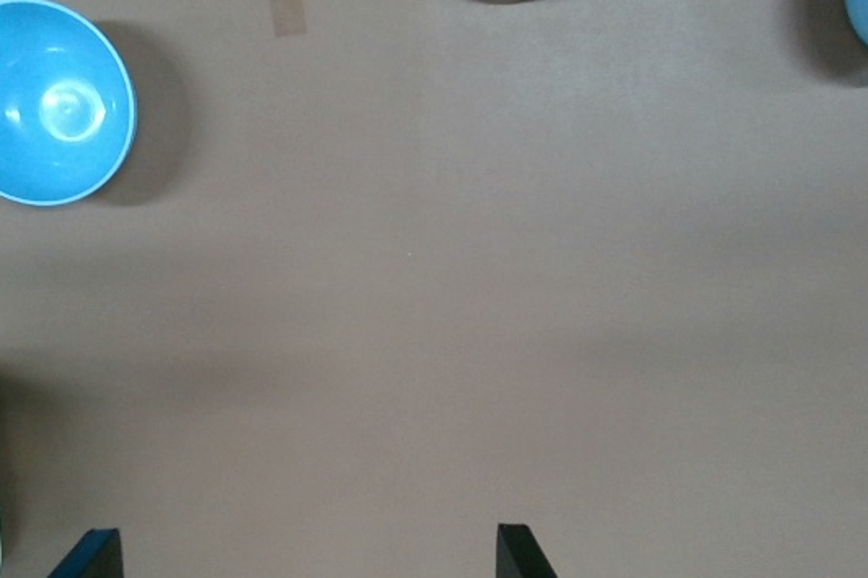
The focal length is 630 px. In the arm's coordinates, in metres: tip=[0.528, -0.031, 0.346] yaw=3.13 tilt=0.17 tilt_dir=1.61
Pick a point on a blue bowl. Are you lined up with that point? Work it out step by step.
Blue bowl: at (30, 84)
Spot straight below the gripper: (336, 265)
Gap right in the picture ≈ -0.221 m
Gap up in the picture ≈ 0.141 m
Picture right, in the arm's axes = (cos(yaw), sin(yaw)) = (cos(3.13), sin(3.13)) = (-1.000, 0.012)
Picture up, in the arm's axes = (-sin(yaw), cos(yaw)) = (-0.012, -1.000)
Move = gap right × picture right + gap up × picture up = -0.221 × (-1.000, 0.012) + 0.141 × (-0.012, -1.000) = (0.219, -0.144) m
Goal = tip + move = (0.528, -0.031) + (0.219, -0.144) = (0.747, -0.175) m
Distance to move = √(0.219² + (-0.144)²) = 0.262 m
Lined up (within 0.02 m)? 0.262 ≥ 0.02, so no
